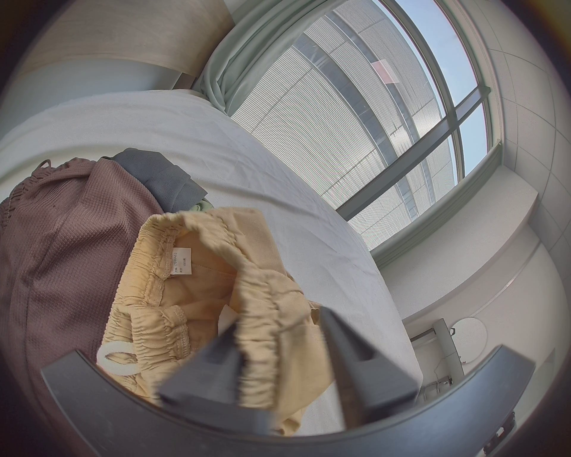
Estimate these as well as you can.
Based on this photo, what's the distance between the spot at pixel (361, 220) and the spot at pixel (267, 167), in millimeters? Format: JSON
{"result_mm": 1237}
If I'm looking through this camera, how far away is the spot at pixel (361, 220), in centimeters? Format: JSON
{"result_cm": 151.6}
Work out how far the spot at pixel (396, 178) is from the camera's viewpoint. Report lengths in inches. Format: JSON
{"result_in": 46.4}
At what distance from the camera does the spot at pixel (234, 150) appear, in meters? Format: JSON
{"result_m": 0.517}
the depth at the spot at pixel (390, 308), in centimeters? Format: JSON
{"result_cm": 78.2}
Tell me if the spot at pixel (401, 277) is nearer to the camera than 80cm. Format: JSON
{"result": false}
